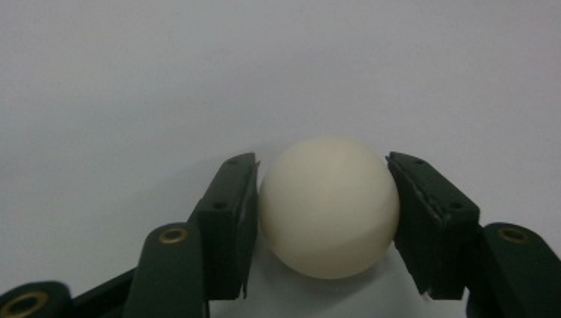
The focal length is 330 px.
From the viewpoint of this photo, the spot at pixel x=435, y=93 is 15.0 cm away.
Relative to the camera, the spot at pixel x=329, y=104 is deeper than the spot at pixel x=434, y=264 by 7.2 cm.
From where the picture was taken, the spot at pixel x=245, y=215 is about 7.9 cm away.
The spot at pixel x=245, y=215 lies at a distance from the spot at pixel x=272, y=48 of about 9.9 cm.
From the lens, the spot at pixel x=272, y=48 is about 15.3 cm away.
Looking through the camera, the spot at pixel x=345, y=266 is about 7.6 cm away.
